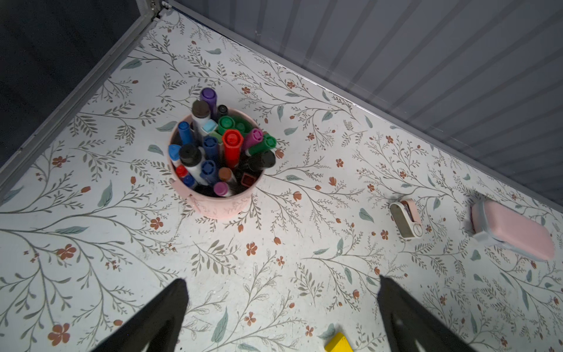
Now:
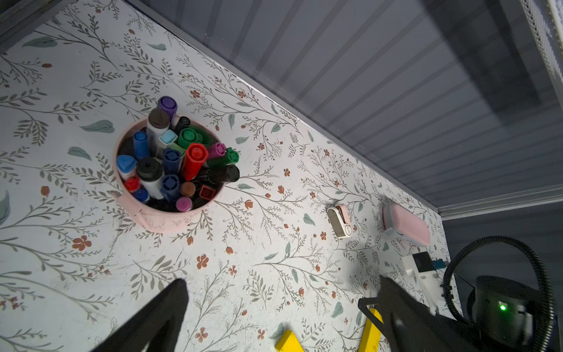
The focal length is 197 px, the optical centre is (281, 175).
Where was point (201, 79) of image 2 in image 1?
[252, 76]
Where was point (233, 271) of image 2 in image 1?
[280, 262]
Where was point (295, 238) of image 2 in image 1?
[349, 235]
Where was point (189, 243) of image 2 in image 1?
[240, 230]
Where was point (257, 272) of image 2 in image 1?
[305, 266]
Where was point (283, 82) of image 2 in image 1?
[334, 67]
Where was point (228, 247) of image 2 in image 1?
[276, 238]
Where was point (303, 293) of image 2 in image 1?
[358, 296]
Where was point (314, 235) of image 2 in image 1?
[372, 233]
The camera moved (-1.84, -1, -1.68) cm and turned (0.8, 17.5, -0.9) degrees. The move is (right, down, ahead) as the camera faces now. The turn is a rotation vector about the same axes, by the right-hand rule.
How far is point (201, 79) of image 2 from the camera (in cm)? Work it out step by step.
In image 1: (252, 76)
Lens distortion: small, but non-square pixels can throw off triangulation
Depth ≈ 36.2 cm
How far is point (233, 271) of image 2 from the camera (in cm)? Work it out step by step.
In image 1: (280, 262)
Lens distortion: small, but non-square pixels can throw off triangulation
Depth ≈ 28.8 cm
